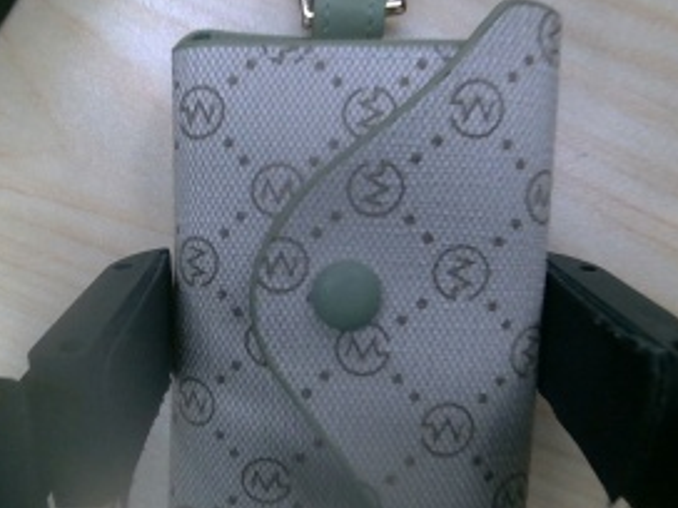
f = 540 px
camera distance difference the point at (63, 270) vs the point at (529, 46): 2.7 cm
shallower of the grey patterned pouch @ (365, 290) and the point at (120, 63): the grey patterned pouch @ (365, 290)
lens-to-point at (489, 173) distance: 8.2 cm
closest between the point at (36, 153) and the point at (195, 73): the point at (195, 73)
